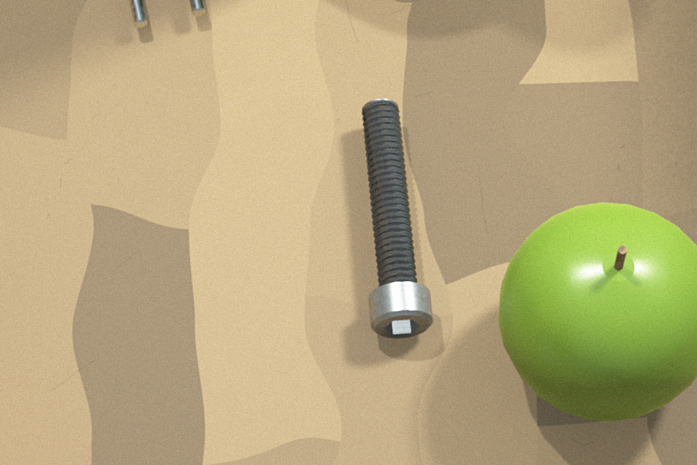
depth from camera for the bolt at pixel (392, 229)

about 61.1 centimeters

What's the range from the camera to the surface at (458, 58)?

about 65.6 centimeters

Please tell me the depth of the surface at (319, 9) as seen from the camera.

about 66.5 centimeters

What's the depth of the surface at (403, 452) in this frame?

about 59.4 centimeters

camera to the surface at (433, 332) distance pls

about 61.1 centimeters

